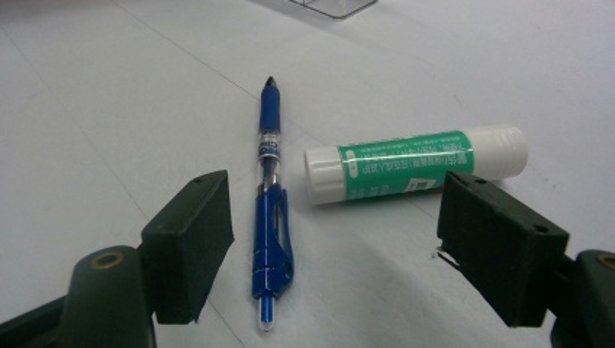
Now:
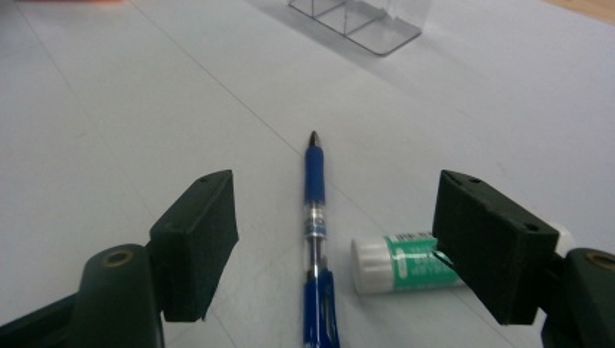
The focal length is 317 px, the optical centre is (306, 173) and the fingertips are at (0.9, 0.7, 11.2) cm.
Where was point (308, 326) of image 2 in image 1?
[258, 234]
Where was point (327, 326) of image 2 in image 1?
[279, 237]
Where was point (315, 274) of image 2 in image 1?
[266, 187]
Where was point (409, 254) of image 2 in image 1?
[361, 157]
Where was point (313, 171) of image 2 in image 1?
[268, 104]
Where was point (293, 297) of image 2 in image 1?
[246, 218]
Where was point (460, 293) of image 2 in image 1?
[417, 202]
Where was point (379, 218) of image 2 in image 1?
[335, 145]
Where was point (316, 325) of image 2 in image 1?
[265, 230]
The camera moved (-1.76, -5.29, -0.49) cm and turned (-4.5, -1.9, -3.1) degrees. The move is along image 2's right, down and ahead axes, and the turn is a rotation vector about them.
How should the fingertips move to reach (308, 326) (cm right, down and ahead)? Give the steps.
Same point in image 1: (258, 234)
Lens distortion: small
Corrected for the turn = (258, 234) rotated by (4.5, 1.9, 3.1) degrees = (267, 206)
Shift in y = 206 - 326 = -120 px
Pixels from centre = 206 - 173 = 33 px
Depth = (focal length * move down - pixels from centre * move ahead) / shift = (317 * (-5.29) - 33 * (-0.49)) / (-120) = (-1676.93 - (-16.17)) / (-120) = -1660.76 / (-120) = 13.8 cm
Right of the camera = (x - centre x) * depth / focal length = (308 - 306) * 13.8 / 317 = 0.1 cm
Down from the camera = (y - centre y) * depth / focal length = (326 - 173) * 13.8 / 317 = 6.7 cm
Offset = (right, down, depth) - fingertips = (0.1, 6.7, 13.8) - (0.9, 0.7, 11.2) = (-0.8, 6.0, 2.6) cm
If I closed now, would that point be between the fingertips? no
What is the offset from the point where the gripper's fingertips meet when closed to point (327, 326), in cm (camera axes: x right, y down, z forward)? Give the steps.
Same point in image 1: (279, 237)
Lens distortion: small
Corrected for the turn = (279, 237) rotated by (4.5, 1.9, 3.1) degrees = (287, 210)
Shift in y = 210 - 326 = -116 px
Pixels from centre = 210 - 173 = 37 px
Depth = (focal length * move down - pixels from centre * move ahead) / shift = (317 * (-5.29) - 37 * (-0.49)) / (-116) = (-1676.93 - (-18.13)) / (-116) = -1658.8 / (-116) = 14.3 cm
Right of the camera = (x - centre x) * depth / focal length = (327 - 306) * 14.3 / 317 = 0.9 cm
Down from the camera = (y - centre y) * depth / focal length = (326 - 173) * 14.3 / 317 = 6.9 cm
Offset = (right, down, depth) - fingertips = (0.9, 6.9, 14.3) - (0.9, 0.7, 11.2) = (0.0, 6.2, 3.1) cm
If I closed now, would that point be between the fingertips? no
